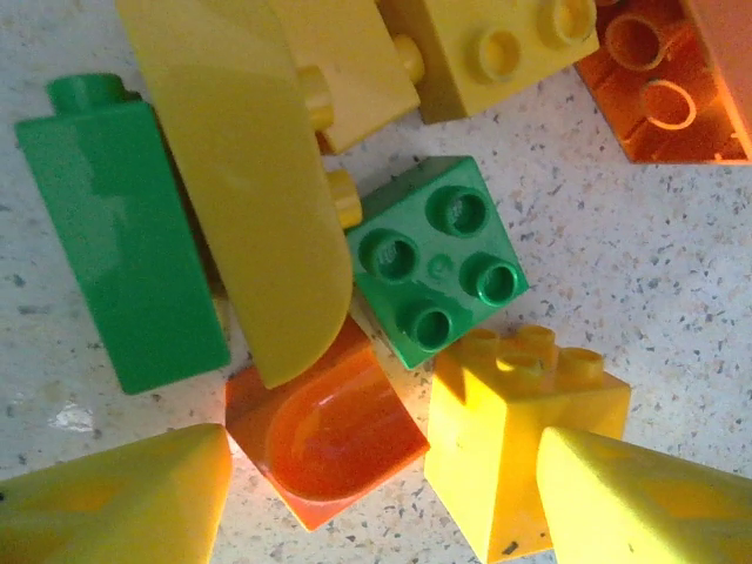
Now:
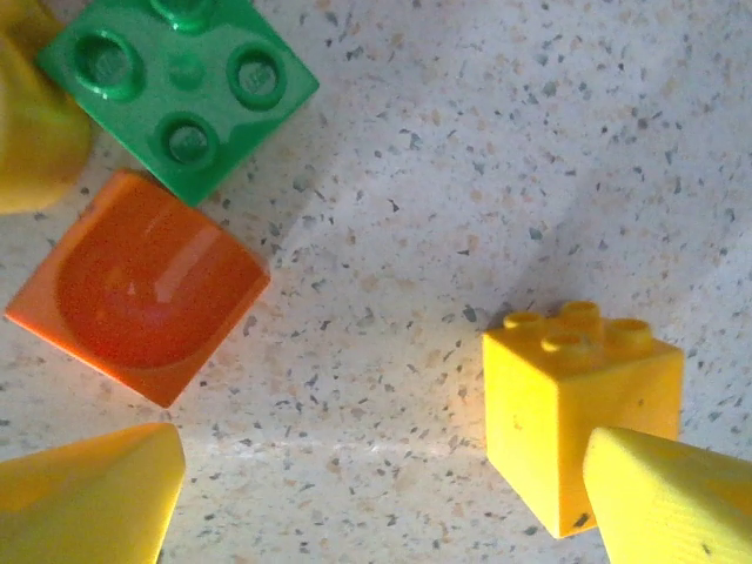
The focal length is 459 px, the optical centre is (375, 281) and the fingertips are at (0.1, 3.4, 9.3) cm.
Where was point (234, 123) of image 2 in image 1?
[460, 308]
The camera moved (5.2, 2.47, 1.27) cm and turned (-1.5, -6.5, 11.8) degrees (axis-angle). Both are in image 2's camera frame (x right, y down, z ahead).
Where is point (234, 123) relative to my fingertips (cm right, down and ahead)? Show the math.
Same point in image 1: (460, 308)
Lens distortion: small
With the camera's turn undone = (460, 308) rotated by (1.5, 6.5, -11.8) degrees = (517, 273)
Disparity in x = 517 - 234 = 283 px
Pixels from centre = 517 - 375 = 142 px
Depth = (focal length * move right - pixels from centre * move ahead) / disparity = (459 * 5.2 - 142 * 1.27) / 283 = (2386.8 - 180.34) / 283 = 2206.46 / 283 = 7.8 cm
Right of the camera = (x - centre x) * depth / focal length = (234 - 375) * 7.8 / 459 = -2.4 cm
Down from the camera = (y - centre y) * depth / focal length = (123 - 281) * 7.8 / 459 = -2.7 cm
Offset = (right, down, depth) - fingertips = (-2.4, -2.7, 7.8) - (0.1, 3.4, 9.3) = (-2.5, -6.1, -1.5) cm
Between the fingers? no
